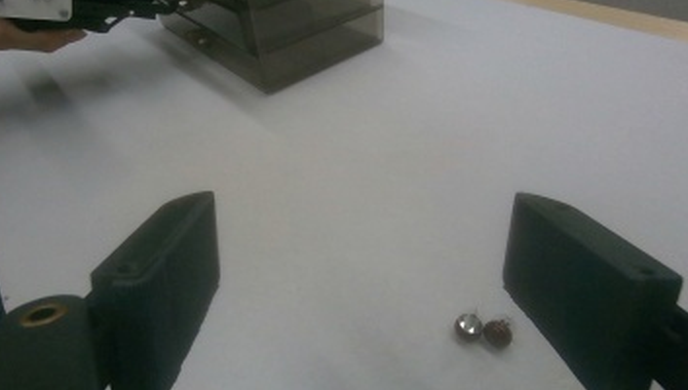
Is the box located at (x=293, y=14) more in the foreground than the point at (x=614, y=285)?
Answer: no
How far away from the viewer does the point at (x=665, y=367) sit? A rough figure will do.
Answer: 0.07 metres
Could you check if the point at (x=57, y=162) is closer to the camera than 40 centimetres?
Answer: yes
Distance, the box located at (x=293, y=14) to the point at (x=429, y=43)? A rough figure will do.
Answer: 0.14 metres
